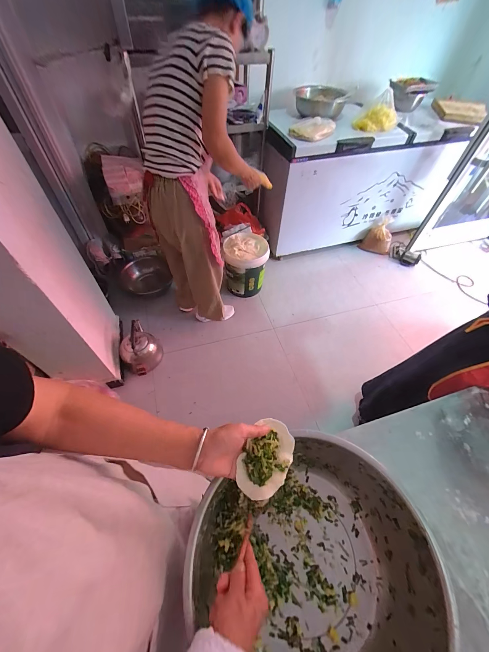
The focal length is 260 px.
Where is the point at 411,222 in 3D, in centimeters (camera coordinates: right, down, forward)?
(129.8, -80.3, 201.8)

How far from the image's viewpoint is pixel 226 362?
5.295 feet

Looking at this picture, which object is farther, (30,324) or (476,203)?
(476,203)

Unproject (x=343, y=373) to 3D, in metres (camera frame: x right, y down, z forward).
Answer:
(0.601, 0.289, 1.580)

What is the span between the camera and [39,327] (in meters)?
0.879

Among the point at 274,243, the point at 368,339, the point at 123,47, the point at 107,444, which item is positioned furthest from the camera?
the point at 274,243

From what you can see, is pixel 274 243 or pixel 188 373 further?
pixel 274 243

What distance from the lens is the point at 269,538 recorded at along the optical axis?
51.7cm

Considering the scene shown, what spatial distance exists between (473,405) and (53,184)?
2.182m

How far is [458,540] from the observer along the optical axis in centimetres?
51.5

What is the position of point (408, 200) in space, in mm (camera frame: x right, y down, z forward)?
(1191, -909, 1887)

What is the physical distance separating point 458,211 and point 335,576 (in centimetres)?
253.5

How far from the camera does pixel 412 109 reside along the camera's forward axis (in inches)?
62.82

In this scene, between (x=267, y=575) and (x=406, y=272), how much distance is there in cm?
207.7

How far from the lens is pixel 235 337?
1691 mm

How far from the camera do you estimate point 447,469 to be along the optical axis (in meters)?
0.588

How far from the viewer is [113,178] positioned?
151.0cm

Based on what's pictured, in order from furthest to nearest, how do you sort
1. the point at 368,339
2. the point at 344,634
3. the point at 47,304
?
the point at 368,339, the point at 47,304, the point at 344,634

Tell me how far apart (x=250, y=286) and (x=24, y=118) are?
144.5 centimetres

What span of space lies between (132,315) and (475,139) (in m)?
2.335

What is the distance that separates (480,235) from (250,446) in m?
2.669

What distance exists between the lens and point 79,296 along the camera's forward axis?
3.964 feet

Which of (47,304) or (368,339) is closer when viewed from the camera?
(47,304)
